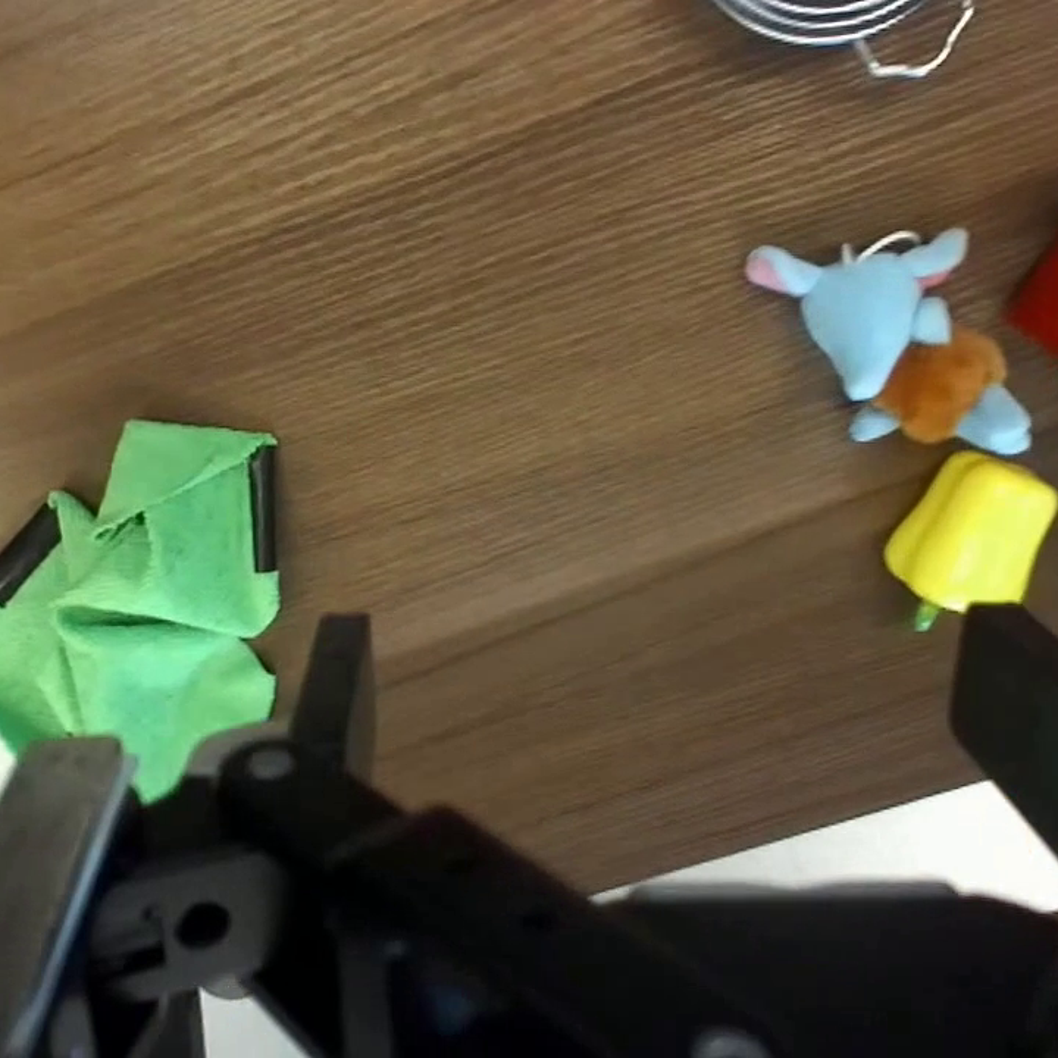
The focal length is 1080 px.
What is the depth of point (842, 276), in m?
0.36
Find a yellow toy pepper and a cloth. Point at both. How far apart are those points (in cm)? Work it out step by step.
Yellow toy pepper: at (967, 538), depth ≈ 39.2 cm
Cloth: at (106, 656), depth ≈ 41.3 cm
Difference in the image plane ≈ 32.4 cm
Depth difference = 41.3 - 39.2 = 2.1 cm
Straight-line distance = sqrt(difference in the image plane^2 + depth difference^2) = sqrt(32.4^2 + 2.1^2) = 32.5 cm
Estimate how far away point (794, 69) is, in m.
0.35
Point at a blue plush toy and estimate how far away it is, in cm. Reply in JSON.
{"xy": [870, 313], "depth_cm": 35.5}
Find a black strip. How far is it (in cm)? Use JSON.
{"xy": [0, 578], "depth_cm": 43.1}
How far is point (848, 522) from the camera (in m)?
0.42
